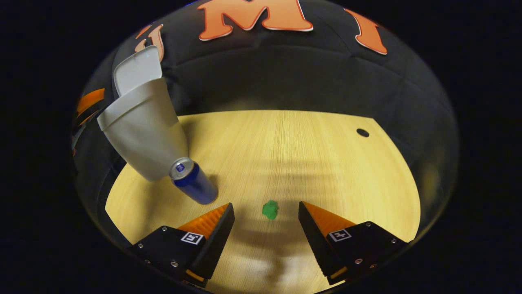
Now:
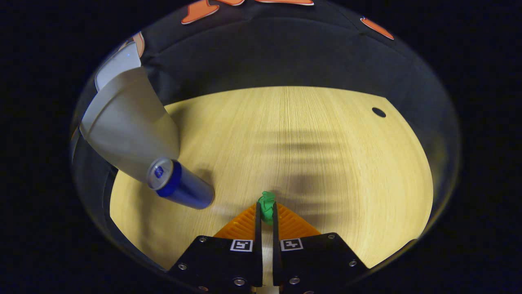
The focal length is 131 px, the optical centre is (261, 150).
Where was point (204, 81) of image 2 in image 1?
[214, 100]
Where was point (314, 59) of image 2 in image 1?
[308, 86]
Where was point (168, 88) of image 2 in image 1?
[180, 100]
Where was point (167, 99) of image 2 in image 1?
[179, 111]
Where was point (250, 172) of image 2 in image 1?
[248, 178]
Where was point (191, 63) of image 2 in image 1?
[205, 83]
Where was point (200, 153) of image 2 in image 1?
[208, 161]
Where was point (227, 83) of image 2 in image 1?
[233, 105]
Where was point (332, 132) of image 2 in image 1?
[316, 150]
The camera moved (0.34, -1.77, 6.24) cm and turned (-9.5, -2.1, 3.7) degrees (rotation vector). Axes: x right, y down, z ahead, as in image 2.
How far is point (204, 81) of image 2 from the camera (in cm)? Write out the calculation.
Same point in image 1: (214, 100)
Lens distortion: too large to triangulate
Estimated depth ≈ 30.1 cm
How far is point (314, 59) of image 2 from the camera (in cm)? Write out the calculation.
Same point in image 1: (308, 86)
Lens distortion: too large to triangulate
Estimated depth ≈ 26.4 cm
